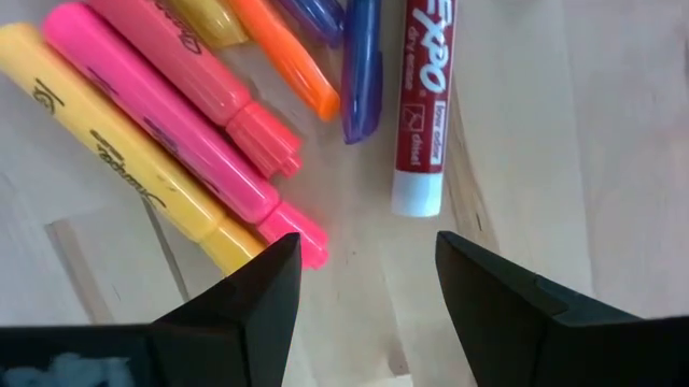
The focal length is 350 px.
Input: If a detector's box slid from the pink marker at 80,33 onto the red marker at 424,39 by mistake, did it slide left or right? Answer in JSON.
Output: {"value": "right"}
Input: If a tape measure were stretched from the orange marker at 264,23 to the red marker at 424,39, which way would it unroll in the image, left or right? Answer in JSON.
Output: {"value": "right"}
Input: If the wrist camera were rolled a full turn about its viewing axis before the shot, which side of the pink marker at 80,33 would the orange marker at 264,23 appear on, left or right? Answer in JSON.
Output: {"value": "right"}
